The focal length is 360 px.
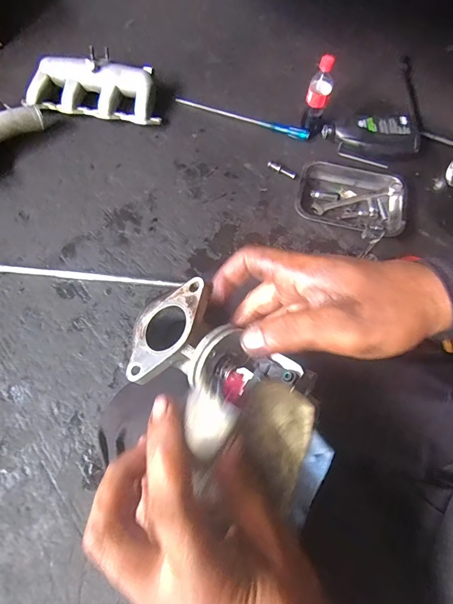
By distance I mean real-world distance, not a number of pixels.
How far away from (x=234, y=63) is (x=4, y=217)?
803 millimetres

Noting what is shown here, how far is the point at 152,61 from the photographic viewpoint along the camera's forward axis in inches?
44.71

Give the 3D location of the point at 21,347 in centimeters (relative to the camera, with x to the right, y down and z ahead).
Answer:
(-43.8, 9.7, 77.9)

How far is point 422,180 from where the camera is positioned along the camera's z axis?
3.072 ft

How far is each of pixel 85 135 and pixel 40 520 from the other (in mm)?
912

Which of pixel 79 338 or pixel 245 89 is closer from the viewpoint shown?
pixel 79 338

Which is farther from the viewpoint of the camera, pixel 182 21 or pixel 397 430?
pixel 182 21

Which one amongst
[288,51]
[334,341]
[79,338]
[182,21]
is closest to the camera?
[334,341]

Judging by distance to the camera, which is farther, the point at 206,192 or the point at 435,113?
the point at 435,113

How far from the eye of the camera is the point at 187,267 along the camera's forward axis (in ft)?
2.74

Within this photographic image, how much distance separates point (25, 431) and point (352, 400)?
2.149 ft

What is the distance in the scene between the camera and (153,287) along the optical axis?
0.82m

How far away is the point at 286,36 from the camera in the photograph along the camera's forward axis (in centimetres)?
113.2

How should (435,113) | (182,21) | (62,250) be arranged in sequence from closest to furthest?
(62,250) → (435,113) → (182,21)

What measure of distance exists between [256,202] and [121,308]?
0.42 metres

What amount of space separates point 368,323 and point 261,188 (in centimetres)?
76.8

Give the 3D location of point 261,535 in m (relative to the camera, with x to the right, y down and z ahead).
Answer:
(0.019, 0.124, 0.194)

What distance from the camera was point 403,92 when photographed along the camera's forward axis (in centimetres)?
104.8

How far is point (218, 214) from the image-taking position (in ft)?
2.94

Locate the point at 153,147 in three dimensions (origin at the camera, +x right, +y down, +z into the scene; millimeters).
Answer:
(-197, -414, 979)

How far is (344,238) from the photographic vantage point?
0.87m

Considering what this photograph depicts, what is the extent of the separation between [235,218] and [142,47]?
0.70 metres

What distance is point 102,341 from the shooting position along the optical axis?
77.7 centimetres
